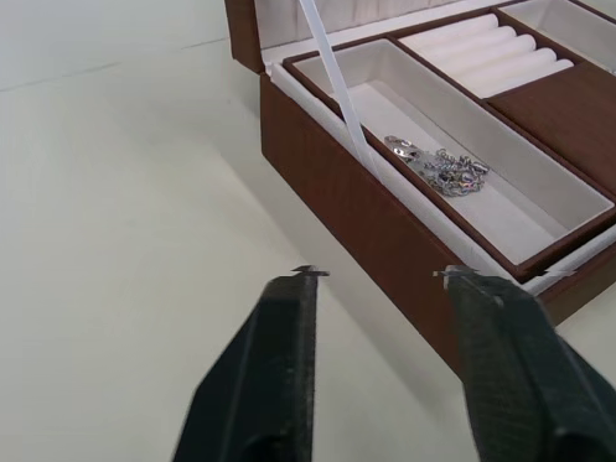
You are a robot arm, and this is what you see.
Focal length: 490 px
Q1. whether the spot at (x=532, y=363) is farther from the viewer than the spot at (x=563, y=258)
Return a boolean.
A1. False

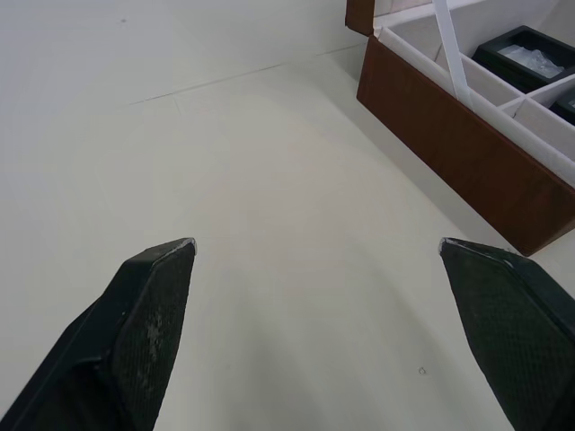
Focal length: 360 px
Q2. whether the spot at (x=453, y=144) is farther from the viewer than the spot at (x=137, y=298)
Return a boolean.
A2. True

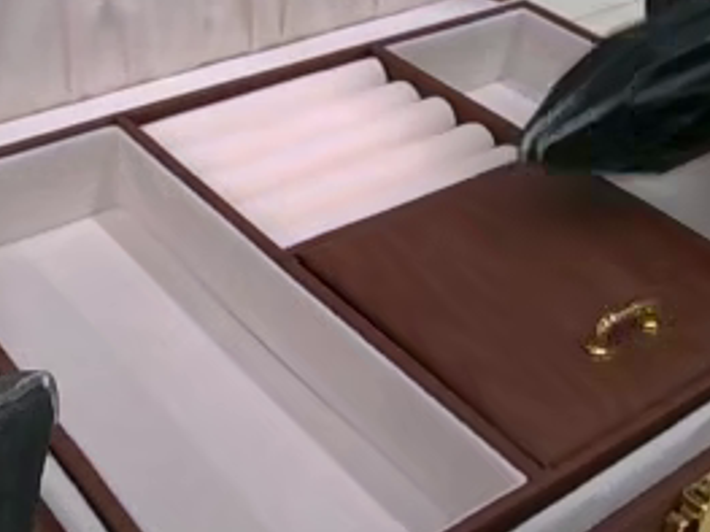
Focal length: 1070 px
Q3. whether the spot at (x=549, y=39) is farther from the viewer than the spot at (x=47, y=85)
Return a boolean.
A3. True

